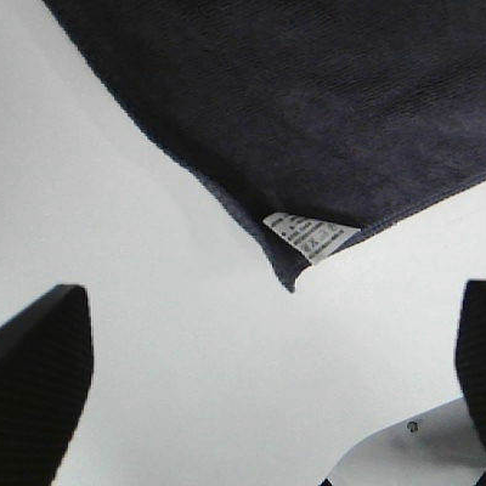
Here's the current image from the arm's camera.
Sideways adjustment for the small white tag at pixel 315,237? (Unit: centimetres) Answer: 1.8 right
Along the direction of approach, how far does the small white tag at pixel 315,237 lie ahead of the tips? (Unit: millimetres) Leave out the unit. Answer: 103
